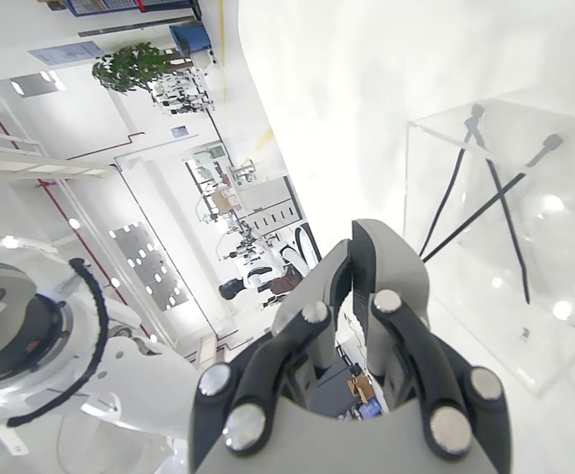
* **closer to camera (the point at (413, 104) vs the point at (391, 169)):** The point at (413, 104).
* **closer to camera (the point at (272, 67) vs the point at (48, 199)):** The point at (272, 67).
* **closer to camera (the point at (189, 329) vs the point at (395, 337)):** The point at (395, 337).
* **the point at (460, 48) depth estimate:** 11.2 centimetres.
